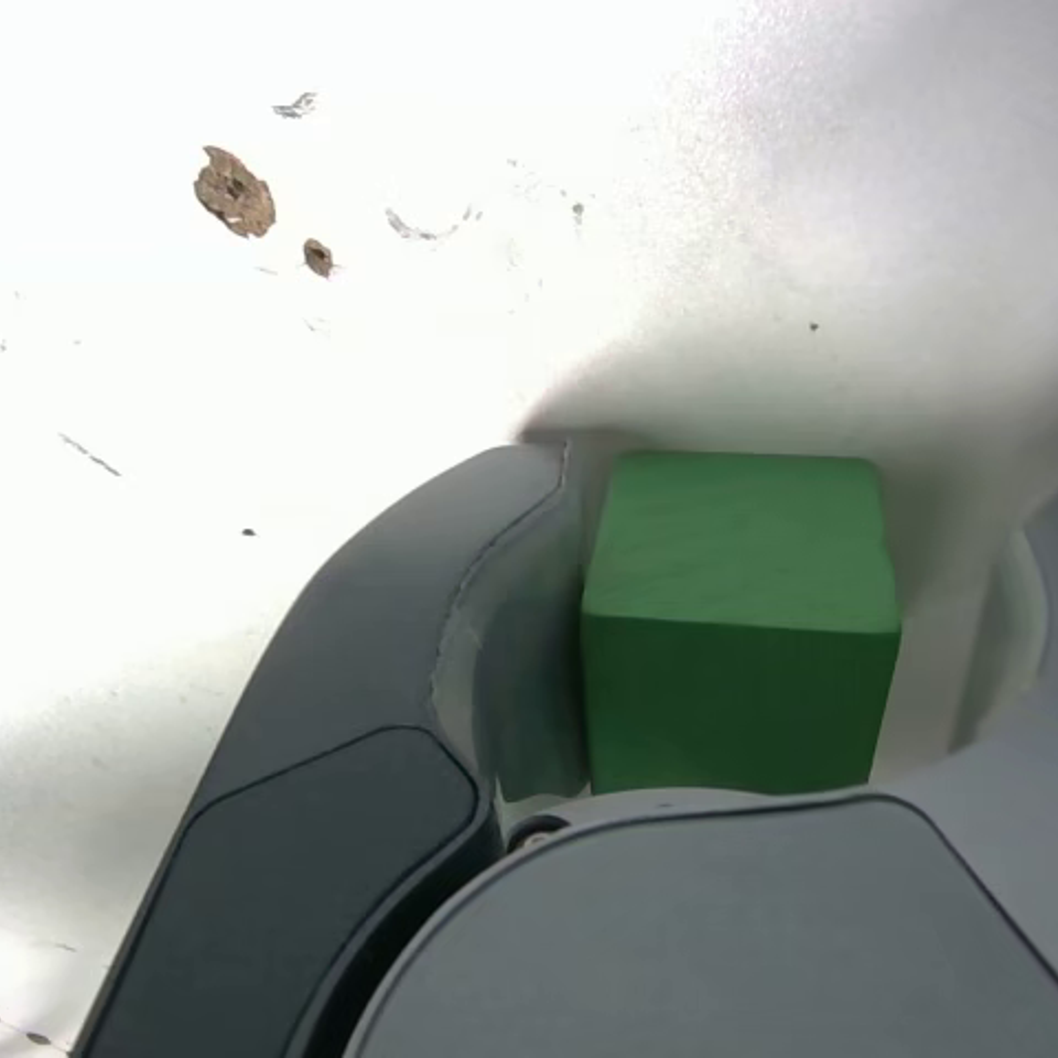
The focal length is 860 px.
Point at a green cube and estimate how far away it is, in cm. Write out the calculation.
Location: (743, 618)
Edges: (583, 622), (900, 622)
Apparent size = 900 - 583 = 317 px
Physical size ≈ 3.9 cm
Depth = focal length * physical size / apparent size = 860 * 3.9 / 317 = 10.6 cm
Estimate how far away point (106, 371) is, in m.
0.149
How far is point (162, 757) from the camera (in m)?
0.218
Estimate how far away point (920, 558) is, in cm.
14.4
